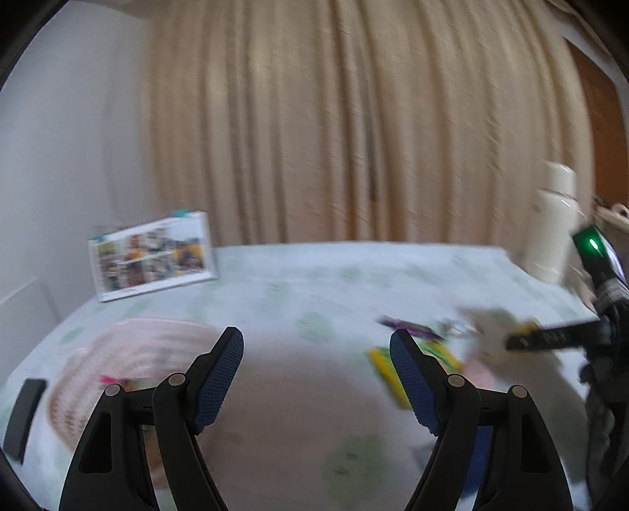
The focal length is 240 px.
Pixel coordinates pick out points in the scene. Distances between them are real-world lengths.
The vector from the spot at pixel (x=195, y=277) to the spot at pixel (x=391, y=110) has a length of 0.80 m.
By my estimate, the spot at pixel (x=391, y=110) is 0.69 m from the camera.
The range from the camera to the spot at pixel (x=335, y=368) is 0.24 m.
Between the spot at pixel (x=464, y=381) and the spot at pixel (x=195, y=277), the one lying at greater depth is the spot at pixel (x=195, y=277).
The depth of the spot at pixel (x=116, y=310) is 0.35 m.
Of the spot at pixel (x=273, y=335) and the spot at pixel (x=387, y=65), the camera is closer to the spot at pixel (x=273, y=335).
